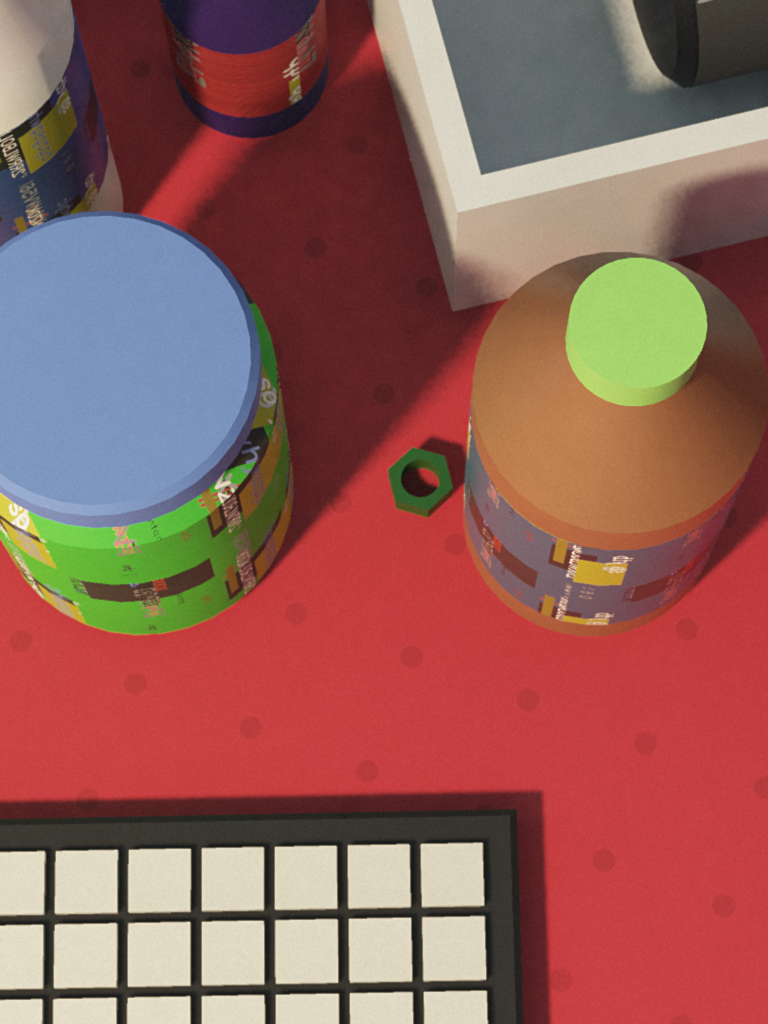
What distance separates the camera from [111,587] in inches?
25.91

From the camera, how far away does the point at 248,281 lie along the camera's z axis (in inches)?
29.26

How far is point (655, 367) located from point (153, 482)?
120 mm

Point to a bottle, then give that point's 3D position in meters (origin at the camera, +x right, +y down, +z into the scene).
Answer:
(608,440), at (0.051, -0.016, 0.592)

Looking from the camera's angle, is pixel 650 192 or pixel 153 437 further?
pixel 650 192

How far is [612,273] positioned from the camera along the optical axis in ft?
1.886

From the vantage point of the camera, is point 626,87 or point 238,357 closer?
point 238,357

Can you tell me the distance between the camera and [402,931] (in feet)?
2.224

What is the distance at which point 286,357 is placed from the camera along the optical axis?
737mm

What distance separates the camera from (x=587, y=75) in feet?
2.479

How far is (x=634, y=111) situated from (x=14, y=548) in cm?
22.5

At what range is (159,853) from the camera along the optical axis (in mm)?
684

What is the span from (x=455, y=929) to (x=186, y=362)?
0.558 ft

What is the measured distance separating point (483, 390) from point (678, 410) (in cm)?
5.0

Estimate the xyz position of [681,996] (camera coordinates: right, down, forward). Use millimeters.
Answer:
(78, 127, 690)

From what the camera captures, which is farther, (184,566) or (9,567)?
(9,567)

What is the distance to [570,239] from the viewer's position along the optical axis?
0.708 metres

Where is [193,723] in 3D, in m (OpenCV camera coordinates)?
(-0.051, 0.057, 0.710)
